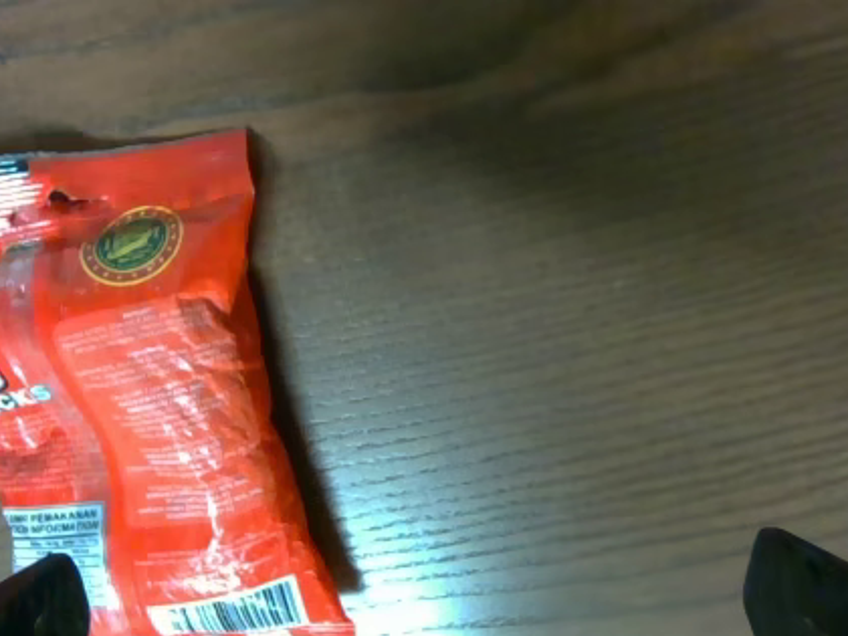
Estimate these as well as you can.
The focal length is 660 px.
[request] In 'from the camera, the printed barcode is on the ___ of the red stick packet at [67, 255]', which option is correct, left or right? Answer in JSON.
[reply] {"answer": "right"}
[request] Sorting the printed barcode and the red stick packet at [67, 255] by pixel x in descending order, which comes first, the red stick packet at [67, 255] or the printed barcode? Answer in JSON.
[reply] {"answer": "the printed barcode"}
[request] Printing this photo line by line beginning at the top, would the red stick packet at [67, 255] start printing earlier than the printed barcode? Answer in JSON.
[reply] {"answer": "yes"}
